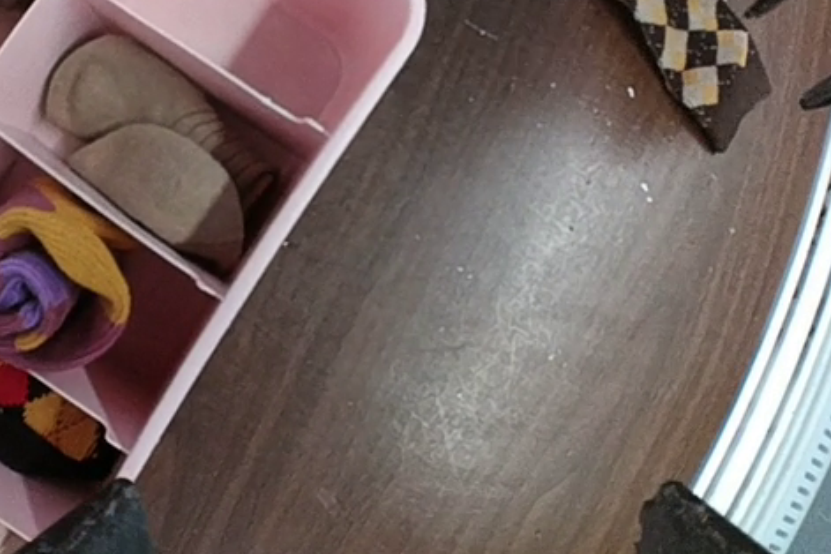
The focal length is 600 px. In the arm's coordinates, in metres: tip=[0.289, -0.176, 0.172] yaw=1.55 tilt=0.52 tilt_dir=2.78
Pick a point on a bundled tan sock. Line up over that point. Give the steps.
Bundled tan sock: pixel (113, 83)
Going straight down, the gripper lands at: (326, 360)
Error right in the image ≈ -0.086 m
Error up in the image ≈ 0.110 m
Image right, in the arm's axes = (cos(yaw), sin(yaw)) = (cos(1.55), sin(1.55)) = (0.021, 1.000)
Image up, in the arm's axes = (-sin(yaw), cos(yaw)) = (-1.000, 0.021)
Move = error right · image right + error up · image up = -0.086 · (0.021, 1.000) + 0.110 · (-1.000, 0.021) = (-0.112, -0.084) m
Target = tip + move = (0.289, -0.176) + (-0.112, -0.084) = (0.177, -0.260) m
Distance to move = √((-0.112)² + (-0.084)²) = 0.140 m
Lined up to begin with (within 0.02 m)? 0.140 ≥ 0.02, so no
